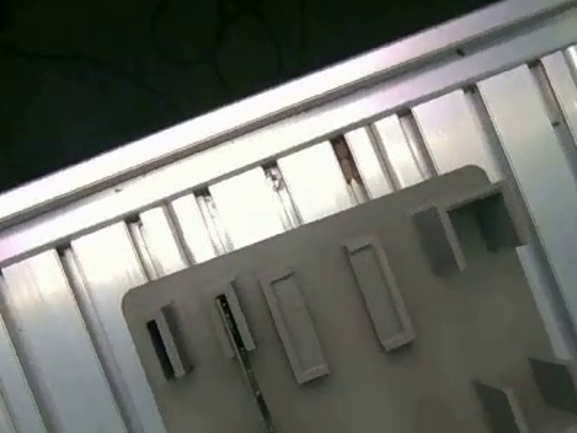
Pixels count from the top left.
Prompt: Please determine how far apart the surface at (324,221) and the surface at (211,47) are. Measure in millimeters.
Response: 943 mm.

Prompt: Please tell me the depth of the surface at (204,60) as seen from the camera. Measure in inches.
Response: 45.9 in.

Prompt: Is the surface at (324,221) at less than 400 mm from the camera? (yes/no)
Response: Yes.

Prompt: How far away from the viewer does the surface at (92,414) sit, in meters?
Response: 0.295 m.

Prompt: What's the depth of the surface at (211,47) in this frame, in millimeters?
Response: 1170 mm.

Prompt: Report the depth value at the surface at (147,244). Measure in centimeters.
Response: 30.9 cm.

